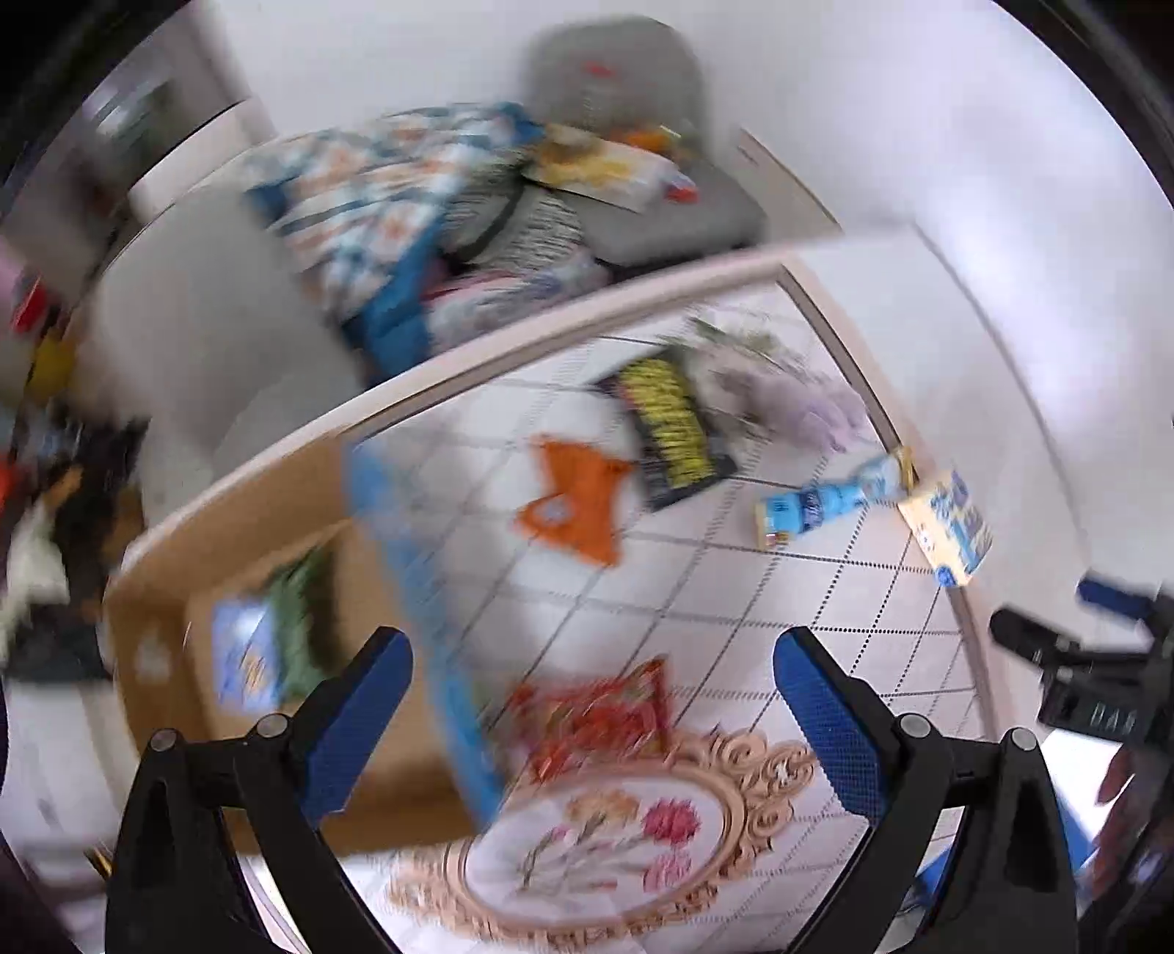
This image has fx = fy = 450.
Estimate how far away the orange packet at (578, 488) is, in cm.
31.0
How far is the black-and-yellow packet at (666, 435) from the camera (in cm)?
34.7
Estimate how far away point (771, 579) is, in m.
0.318
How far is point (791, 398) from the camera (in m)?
0.309
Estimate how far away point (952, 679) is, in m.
0.289
